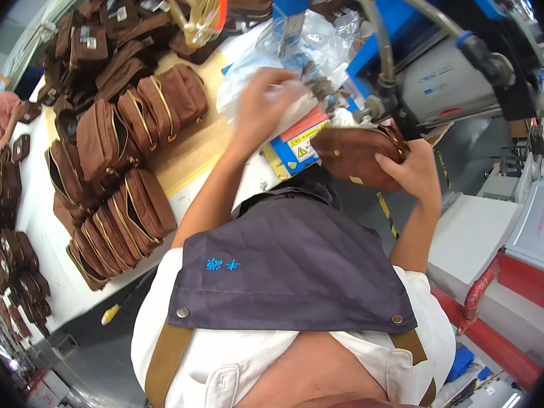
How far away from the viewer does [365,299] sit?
0.616ft

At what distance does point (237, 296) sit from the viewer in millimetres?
188

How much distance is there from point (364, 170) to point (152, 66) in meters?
0.65

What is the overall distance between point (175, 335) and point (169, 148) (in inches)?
19.57

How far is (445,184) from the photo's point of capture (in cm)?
133.8

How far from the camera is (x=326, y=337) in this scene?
16.1 centimetres

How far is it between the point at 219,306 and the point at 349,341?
12.1 cm

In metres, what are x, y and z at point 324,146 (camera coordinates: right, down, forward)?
(0.100, -0.109, 0.381)

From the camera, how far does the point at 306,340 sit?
0.16 meters

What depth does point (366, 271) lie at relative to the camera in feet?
0.71

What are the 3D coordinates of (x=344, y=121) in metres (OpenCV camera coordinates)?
(0.121, -0.136, 0.312)

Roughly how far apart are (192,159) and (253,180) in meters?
0.18

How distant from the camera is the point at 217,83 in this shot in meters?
0.51

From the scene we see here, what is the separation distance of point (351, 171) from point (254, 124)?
8.45 inches

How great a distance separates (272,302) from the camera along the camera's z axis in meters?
0.18

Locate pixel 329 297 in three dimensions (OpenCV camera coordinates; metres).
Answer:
(0.055, 0.090, 0.182)

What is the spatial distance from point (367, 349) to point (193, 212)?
315 millimetres

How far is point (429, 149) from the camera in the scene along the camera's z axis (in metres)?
0.24
